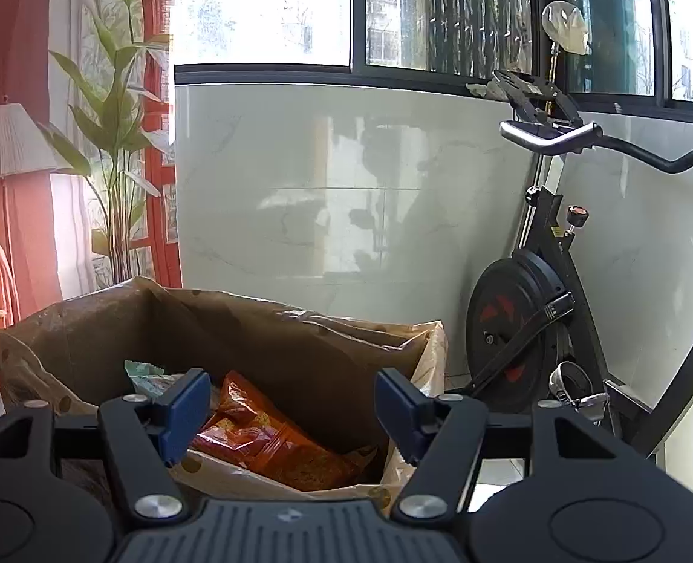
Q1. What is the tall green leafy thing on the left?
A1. It is a tall plant with broad green leaves.

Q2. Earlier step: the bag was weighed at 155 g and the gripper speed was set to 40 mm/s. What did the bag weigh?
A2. 155 g

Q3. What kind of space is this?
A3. It is a bright indoor area with windows and pale marble-look wall panels.

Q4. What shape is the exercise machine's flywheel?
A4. The flywheel is round, like a disc.

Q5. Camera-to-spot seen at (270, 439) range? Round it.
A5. 0.30 meters or so.

